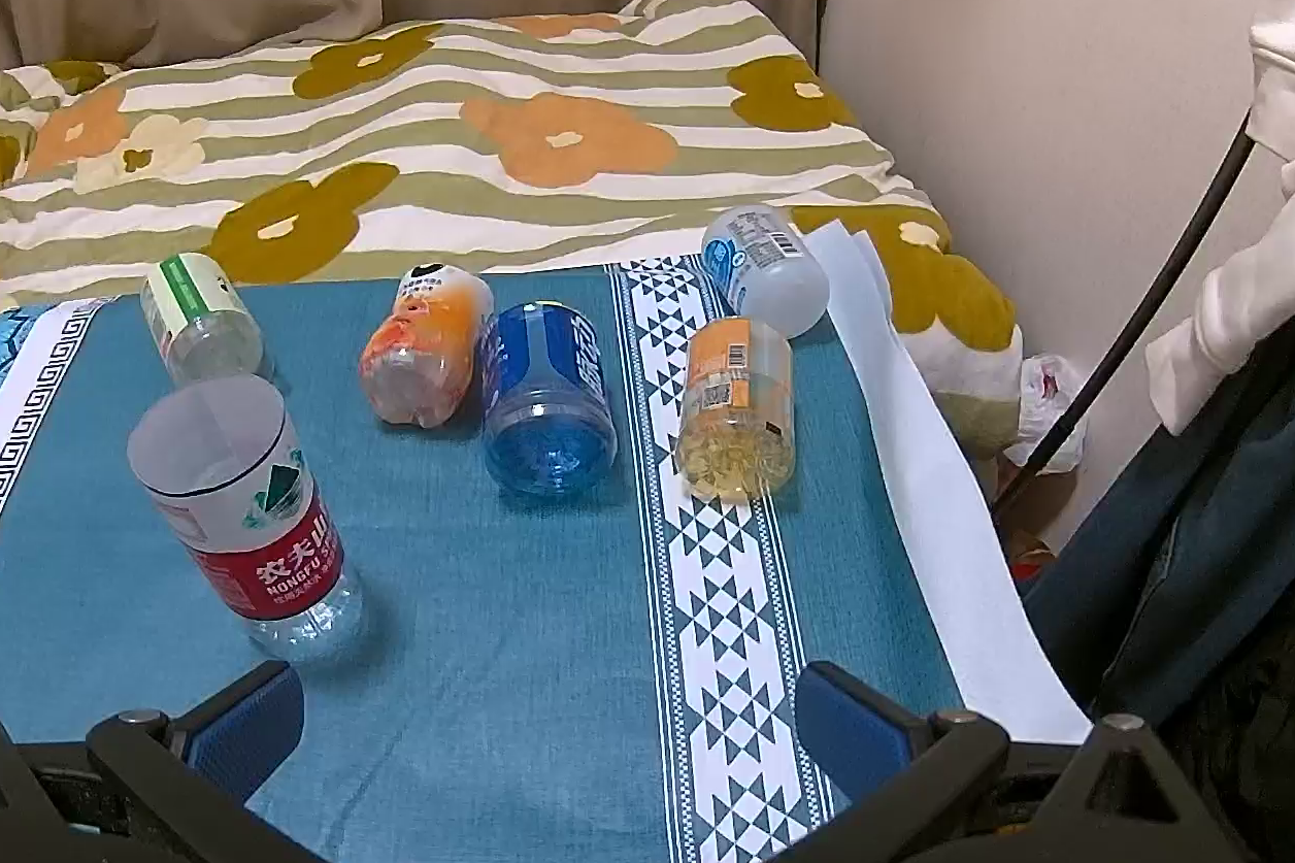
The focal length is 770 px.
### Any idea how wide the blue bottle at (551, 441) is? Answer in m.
0.058 meters

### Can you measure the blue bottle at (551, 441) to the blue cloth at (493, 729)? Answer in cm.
13.7 centimeters

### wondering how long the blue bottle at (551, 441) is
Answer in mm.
102 millimeters

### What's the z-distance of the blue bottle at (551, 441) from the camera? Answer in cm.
36.7 centimeters

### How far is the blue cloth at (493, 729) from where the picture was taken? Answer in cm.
32.3 centimeters

